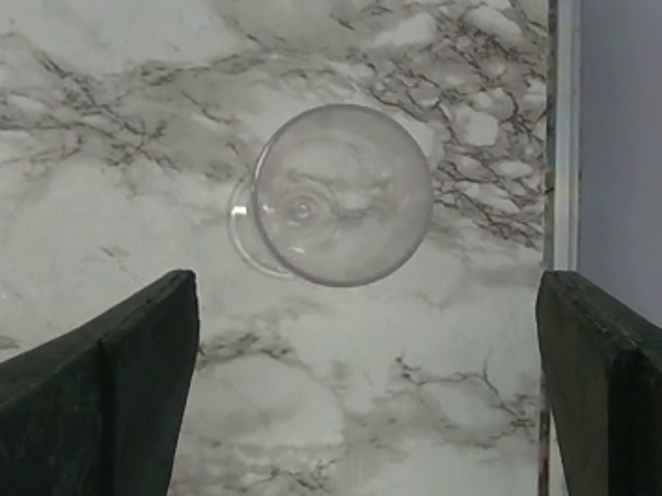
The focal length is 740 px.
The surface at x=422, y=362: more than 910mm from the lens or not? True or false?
False.
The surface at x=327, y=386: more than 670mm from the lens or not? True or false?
False.
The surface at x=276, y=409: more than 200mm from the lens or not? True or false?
True.
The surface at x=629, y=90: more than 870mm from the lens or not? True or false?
False.
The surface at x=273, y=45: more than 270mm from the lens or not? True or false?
True.
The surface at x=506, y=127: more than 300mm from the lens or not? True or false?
True.
